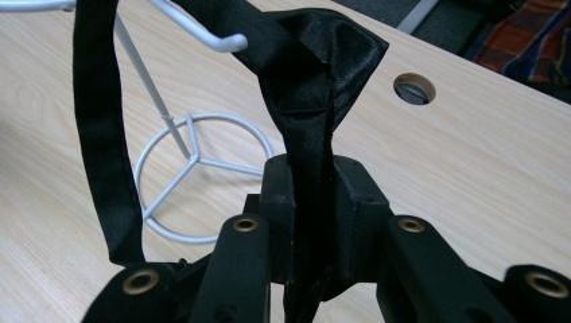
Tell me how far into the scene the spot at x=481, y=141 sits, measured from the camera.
12.2 inches
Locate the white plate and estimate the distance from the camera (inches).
not in view
